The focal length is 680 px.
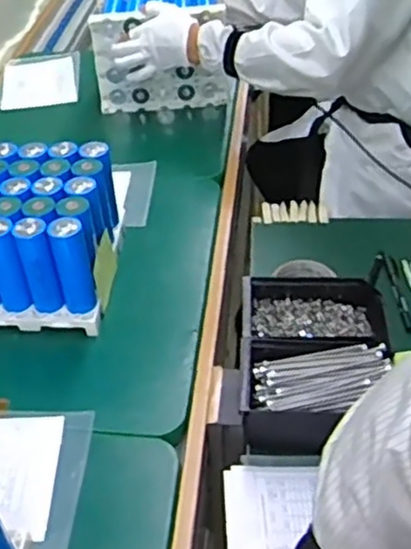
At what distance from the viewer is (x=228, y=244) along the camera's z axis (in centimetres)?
99.9

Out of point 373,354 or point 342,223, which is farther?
point 342,223

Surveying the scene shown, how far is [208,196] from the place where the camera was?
1095 mm

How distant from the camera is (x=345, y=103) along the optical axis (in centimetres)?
132.4

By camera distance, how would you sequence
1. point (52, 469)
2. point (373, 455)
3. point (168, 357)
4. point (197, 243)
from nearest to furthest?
point (373, 455), point (52, 469), point (168, 357), point (197, 243)

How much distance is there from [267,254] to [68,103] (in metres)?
0.618

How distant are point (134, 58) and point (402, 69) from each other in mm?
454

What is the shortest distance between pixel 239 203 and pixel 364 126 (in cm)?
33.0

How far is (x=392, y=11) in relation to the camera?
1084mm

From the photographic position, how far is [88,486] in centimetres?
69.4

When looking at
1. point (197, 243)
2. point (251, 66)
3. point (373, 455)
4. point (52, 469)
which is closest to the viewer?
point (373, 455)

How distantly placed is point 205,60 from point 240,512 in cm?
75.9

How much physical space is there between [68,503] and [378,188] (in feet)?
2.687

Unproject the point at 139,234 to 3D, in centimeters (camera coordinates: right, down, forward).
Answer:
(-10.1, -6.0, 102.7)

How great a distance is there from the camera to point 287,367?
0.776m

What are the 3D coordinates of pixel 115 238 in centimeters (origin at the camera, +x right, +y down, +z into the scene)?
(-12.9, -5.1, 96.7)

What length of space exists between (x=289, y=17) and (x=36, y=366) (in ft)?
3.469

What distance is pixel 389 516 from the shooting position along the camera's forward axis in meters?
0.448

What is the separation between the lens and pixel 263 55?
3.614 ft

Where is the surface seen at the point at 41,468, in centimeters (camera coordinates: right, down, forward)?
(-17.3, 20.5, 70.1)

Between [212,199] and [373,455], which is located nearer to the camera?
[373,455]

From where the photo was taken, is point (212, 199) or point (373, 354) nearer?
point (373, 354)

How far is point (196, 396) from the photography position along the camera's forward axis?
776 mm
